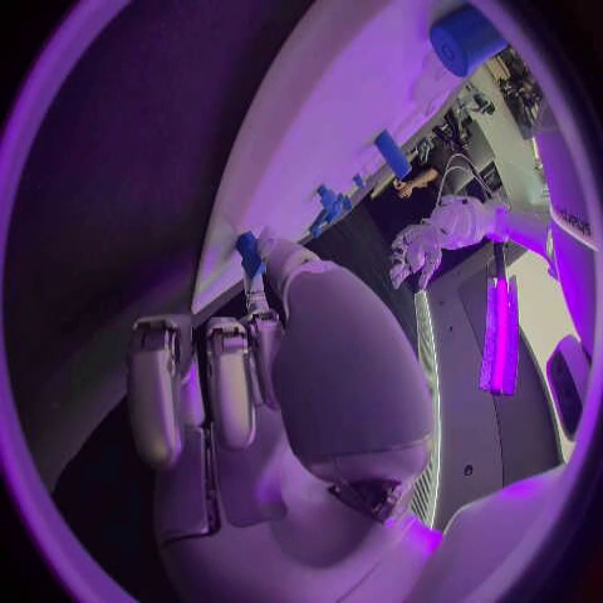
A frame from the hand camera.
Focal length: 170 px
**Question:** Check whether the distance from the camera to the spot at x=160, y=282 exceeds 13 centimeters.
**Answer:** Nope

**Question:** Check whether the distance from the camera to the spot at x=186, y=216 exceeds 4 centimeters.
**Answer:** Yep

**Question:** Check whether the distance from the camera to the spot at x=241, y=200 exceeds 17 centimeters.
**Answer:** Nope

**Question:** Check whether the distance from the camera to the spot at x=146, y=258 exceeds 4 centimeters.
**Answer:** Yep

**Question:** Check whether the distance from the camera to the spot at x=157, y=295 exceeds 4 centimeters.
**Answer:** Yep

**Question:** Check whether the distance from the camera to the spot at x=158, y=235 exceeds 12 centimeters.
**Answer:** Nope

